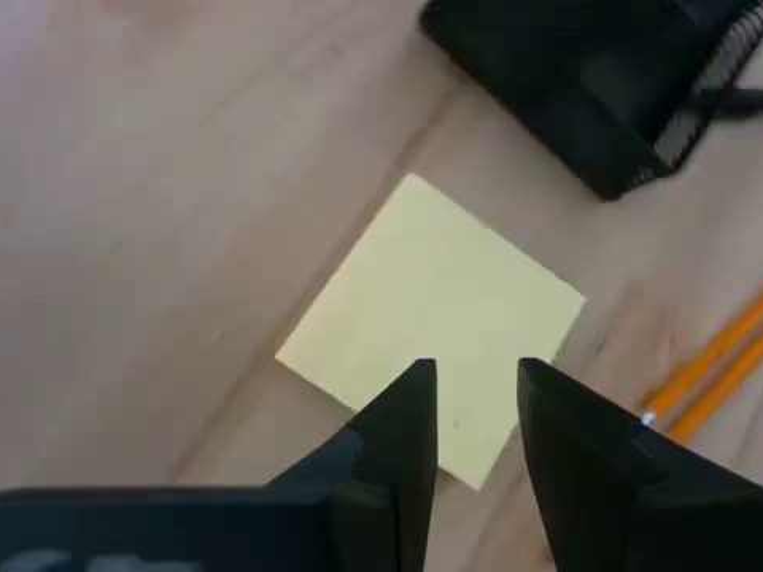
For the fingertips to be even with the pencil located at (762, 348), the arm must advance 11 centimetres.
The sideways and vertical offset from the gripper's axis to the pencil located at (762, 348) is 14 centimetres to the right and 5 centimetres down.
